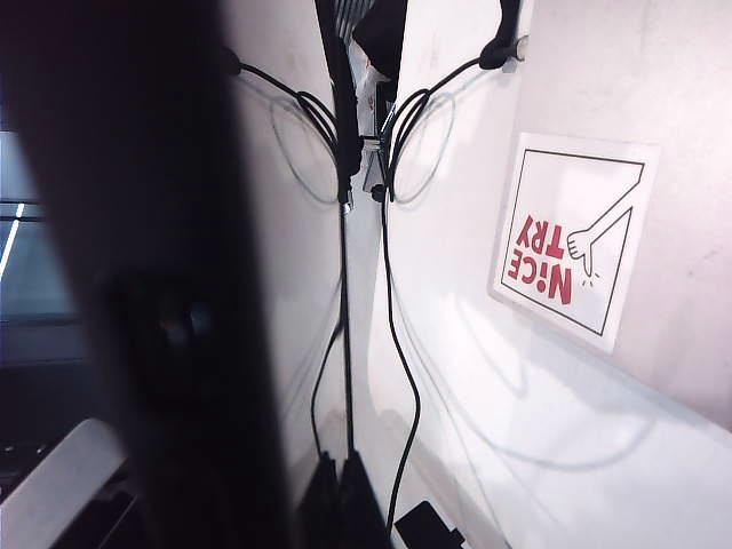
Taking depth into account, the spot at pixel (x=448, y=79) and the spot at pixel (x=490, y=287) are 16.5 centimetres apart.
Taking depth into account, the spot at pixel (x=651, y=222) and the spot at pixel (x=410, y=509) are 33.8 centimetres apart.
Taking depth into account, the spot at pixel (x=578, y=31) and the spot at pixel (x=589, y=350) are 14.8 centimetres apart.
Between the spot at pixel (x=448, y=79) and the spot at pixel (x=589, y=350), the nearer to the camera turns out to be the spot at pixel (x=589, y=350).
